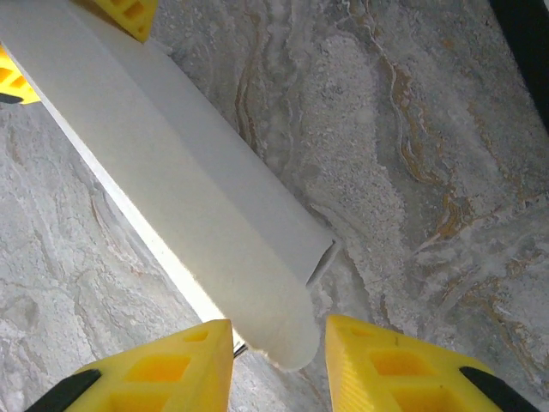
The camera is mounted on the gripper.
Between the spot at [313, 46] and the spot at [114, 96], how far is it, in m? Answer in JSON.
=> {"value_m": 0.164}
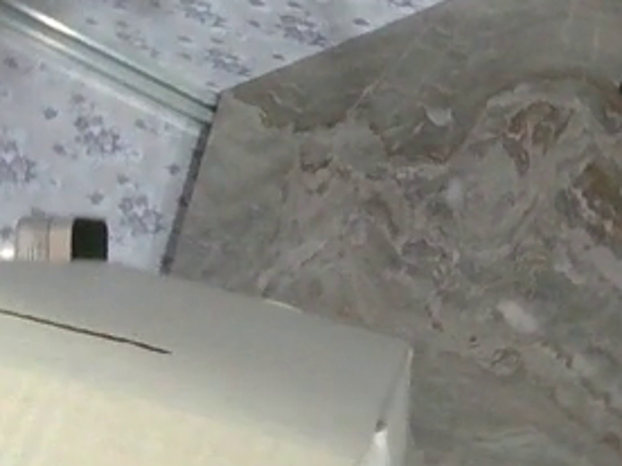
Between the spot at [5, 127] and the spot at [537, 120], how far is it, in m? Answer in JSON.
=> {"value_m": 0.494}
